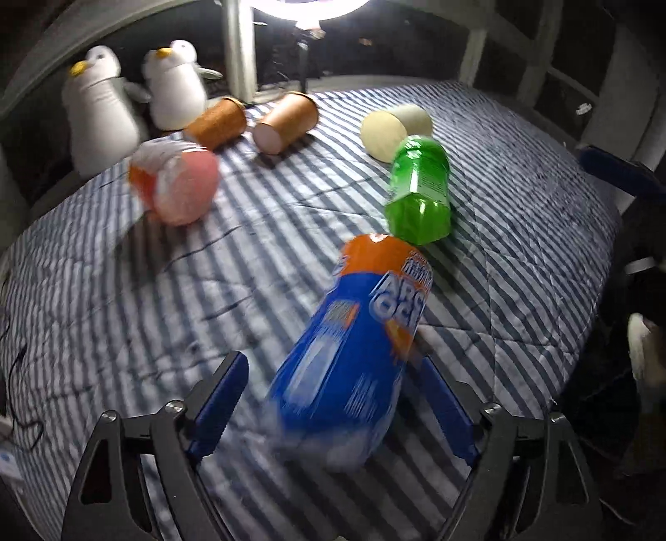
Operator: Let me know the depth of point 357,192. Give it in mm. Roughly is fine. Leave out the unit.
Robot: 275
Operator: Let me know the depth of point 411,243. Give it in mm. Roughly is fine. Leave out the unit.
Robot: 236
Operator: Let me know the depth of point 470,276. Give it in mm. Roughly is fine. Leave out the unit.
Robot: 221
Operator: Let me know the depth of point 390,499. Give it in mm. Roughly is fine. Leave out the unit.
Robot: 122
